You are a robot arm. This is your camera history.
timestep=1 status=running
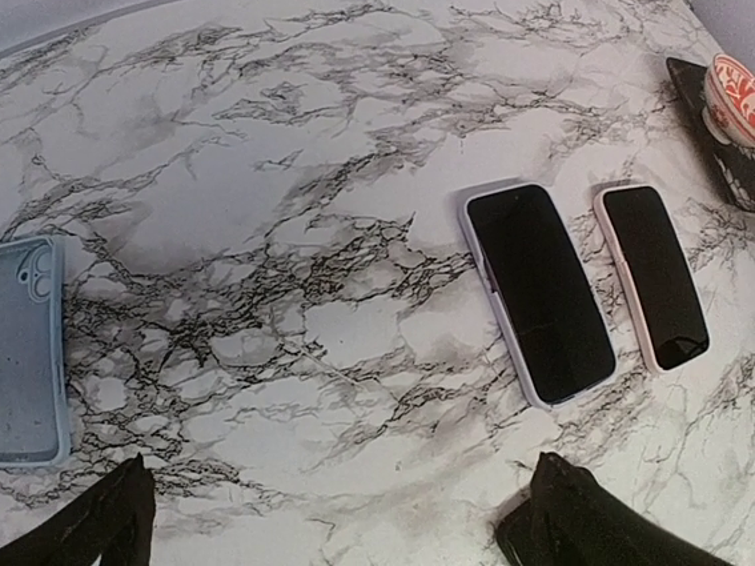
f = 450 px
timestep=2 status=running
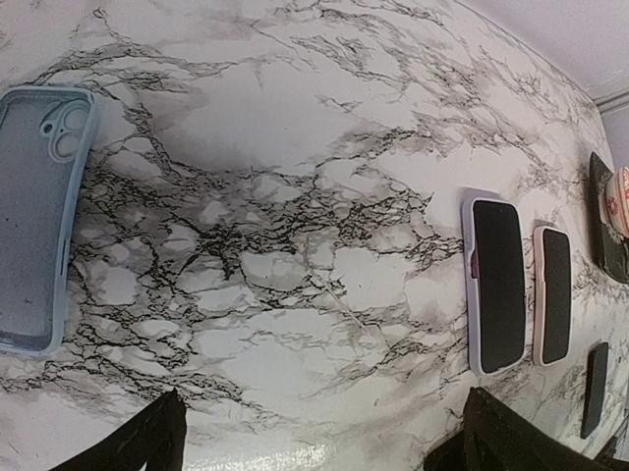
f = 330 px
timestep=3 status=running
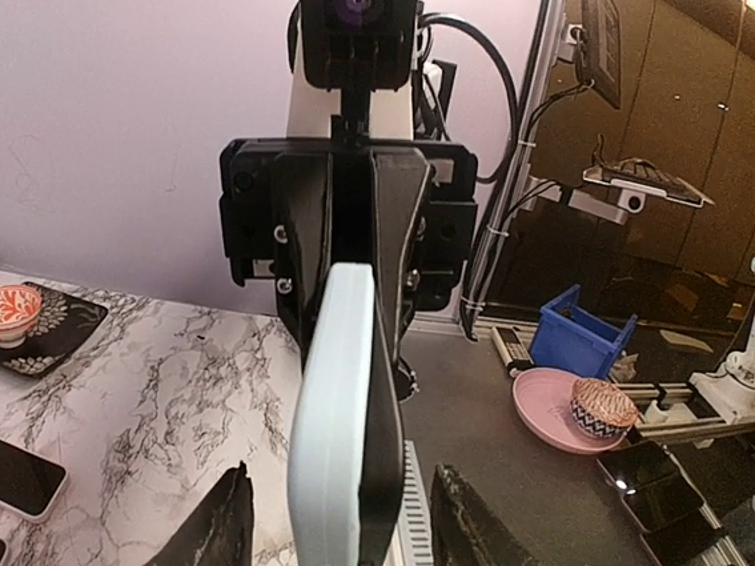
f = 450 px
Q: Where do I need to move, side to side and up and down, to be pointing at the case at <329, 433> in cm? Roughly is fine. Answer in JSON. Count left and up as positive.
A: {"left_cm": 0, "up_cm": 3}
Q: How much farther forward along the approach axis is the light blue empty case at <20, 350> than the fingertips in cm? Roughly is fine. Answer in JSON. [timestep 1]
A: {"value_cm": 13}
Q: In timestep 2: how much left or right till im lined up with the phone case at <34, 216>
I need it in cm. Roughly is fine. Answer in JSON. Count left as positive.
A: {"left_cm": 16}
